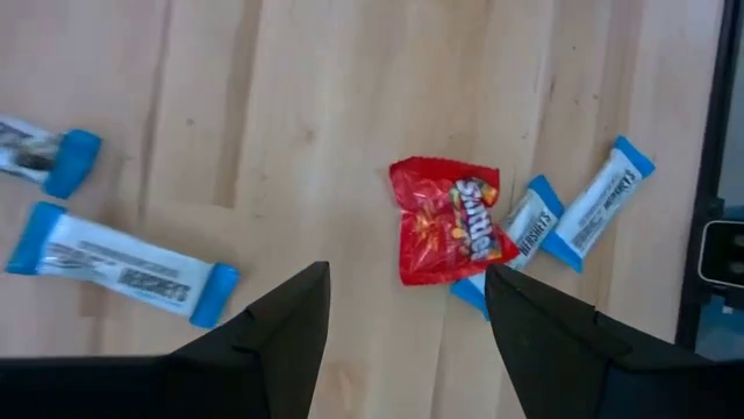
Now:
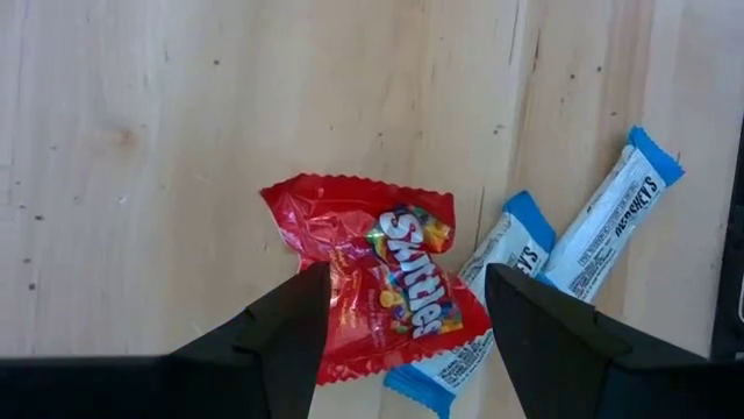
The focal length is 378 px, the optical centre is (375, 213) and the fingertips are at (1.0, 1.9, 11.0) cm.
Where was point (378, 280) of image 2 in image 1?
[451, 221]
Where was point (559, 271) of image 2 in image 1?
[565, 230]
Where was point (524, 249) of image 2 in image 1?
[541, 213]
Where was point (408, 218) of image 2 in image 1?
[472, 183]
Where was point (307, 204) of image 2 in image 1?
[413, 175]
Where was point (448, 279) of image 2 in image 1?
[494, 223]
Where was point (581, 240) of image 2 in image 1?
[580, 210]
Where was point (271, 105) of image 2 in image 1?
[389, 115]
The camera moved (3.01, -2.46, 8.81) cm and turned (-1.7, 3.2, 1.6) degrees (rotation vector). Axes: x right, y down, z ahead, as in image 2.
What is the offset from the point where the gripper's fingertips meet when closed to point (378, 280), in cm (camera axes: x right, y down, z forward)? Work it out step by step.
In image 1: (451, 221)
Lens distortion: small
Corrected for the turn = (451, 221) rotated by (1.7, -3.2, -1.6) degrees = (429, 208)
Shift in y = 208 - 280 = -72 px
Pixels from centre = 208 - 213 = -5 px
Depth = (focal length × move down - pixels from centre × move ahead) / shift = (378 × (-2.46) - (-5) × 8.81) / (-72) = (-929.88 - (-44.05)) / (-72) = -885.83 / (-72) = 12.3 cm
Right of the camera = (x - centre x) × depth / focal length = (378 - 375) × 12.3 / 378 = 0.1 cm
Down from the camera = (y - centre y) × depth / focal length = (280 - 213) × 12.3 / 378 = 2.2 cm
Offset = (right, down, depth) - fingertips = (0.1, 2.2, 12.3) - (1.0, 1.9, 11.0) = (-0.9, 0.3, 1.3) cm
Would the fingertips close on that exact spot? maybe
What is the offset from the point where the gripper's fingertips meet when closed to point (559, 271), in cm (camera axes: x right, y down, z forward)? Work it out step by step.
In image 1: (565, 230)
Lens distortion: small
Corrected for the turn = (565, 230) rotated by (1.7, -3.2, -1.6) degrees = (539, 214)
Shift in y = 214 - 271 = -57 px
Pixels from centre = 214 - 213 = 1 px
Depth = (focal length × move down - pixels from centre × move ahead) / shift = (378 × (-2.46) - 1 × 8.81) / (-57) = (-929.88 - 8.81) / (-57) = -938.69 / (-57) = 16.5 cm
Right of the camera = (x - centre x) × depth / focal length = (559 - 375) × 16.5 / 378 = 8.0 cm
Down from the camera = (y - centre y) × depth / focal length = (271 - 213) × 16.5 / 378 = 2.5 cm
Offset = (right, down, depth) - fingertips = (8.0, 2.5, 16.5) - (1.0, 1.9, 11.0) = (7.0, 0.6, 5.5) cm
Would the fingertips close on that exact spot? no
